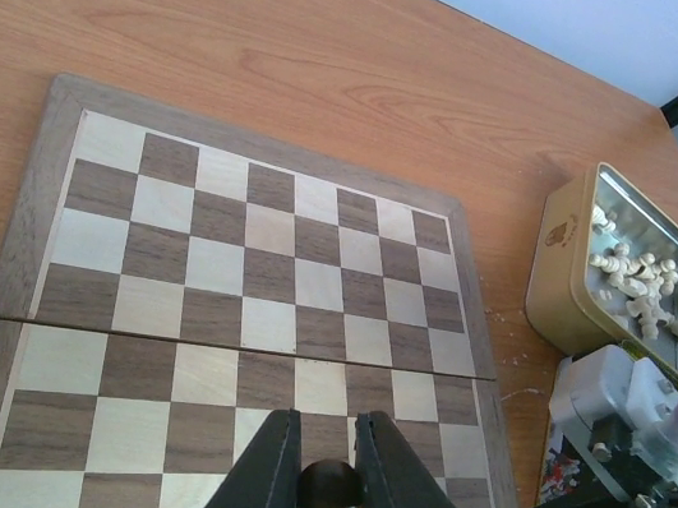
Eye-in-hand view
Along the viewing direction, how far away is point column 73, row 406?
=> 200 mm.
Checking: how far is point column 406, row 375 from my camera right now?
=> 293 mm.
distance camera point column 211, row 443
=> 221 mm.
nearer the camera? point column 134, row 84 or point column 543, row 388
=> Point column 134, row 84.
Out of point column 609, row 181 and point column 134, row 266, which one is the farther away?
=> Point column 609, row 181.
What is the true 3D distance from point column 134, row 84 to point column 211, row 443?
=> 230 mm.
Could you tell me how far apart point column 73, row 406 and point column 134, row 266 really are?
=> 70 mm.
